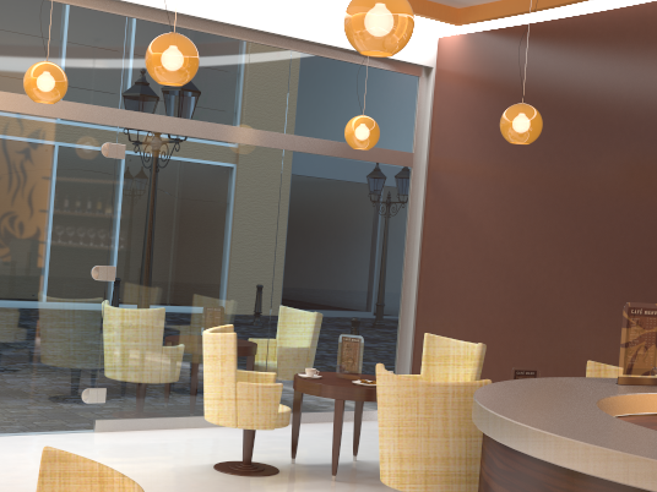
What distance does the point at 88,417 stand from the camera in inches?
346

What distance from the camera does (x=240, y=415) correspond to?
756 cm

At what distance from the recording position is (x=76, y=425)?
28.6 ft

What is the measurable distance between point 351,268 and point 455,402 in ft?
14.9

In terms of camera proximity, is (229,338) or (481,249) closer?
(229,338)

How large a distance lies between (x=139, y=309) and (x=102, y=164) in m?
1.24

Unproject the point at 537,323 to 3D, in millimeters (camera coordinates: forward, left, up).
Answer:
(9452, -1811, -675)

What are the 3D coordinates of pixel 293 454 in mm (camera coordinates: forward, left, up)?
(8236, 265, -1583)

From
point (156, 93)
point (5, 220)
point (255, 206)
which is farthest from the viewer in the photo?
point (255, 206)

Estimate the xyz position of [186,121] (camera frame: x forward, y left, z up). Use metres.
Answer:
(9.18, 1.20, 1.05)

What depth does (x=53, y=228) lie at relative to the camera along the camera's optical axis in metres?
8.53

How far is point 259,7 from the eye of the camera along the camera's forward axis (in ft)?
31.1

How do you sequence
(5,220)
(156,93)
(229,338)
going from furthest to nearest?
(156,93), (5,220), (229,338)

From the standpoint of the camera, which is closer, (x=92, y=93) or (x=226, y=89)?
(x=92, y=93)

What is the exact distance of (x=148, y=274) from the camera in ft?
29.7

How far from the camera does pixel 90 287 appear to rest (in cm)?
874

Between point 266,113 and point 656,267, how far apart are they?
3591mm

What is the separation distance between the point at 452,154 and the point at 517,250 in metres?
1.29

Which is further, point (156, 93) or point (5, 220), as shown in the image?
point (156, 93)

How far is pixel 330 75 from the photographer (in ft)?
33.1

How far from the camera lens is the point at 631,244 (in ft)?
28.3

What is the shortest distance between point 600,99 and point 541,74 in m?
0.75

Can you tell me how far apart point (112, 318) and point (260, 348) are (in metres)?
1.50
